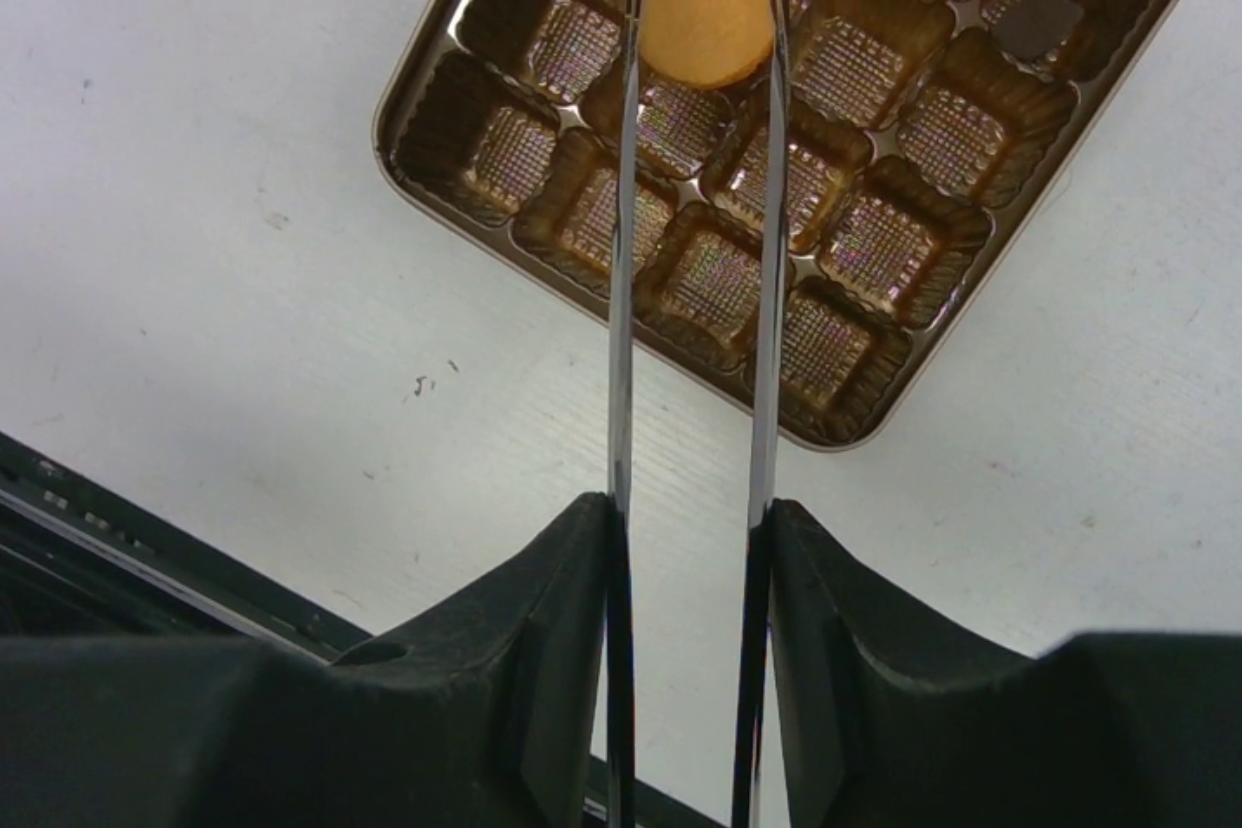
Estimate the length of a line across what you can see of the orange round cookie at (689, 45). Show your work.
Real size ≈ 2.9 cm
Edges: (640, 45), (772, 45)
Apparent size = 772 - 640 = 132 px
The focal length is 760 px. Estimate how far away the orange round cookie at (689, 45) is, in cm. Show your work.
Depth = focal length · real size / apparent size = 760 · 2.9 / 132 = 16.7 cm
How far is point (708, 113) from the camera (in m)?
0.263
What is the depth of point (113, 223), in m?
0.292
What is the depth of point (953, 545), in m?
0.298
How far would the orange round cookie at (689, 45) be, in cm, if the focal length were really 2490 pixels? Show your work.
Depth = focal length · real size / apparent size = 2490 · 2.9 / 132 = 54.7 cm
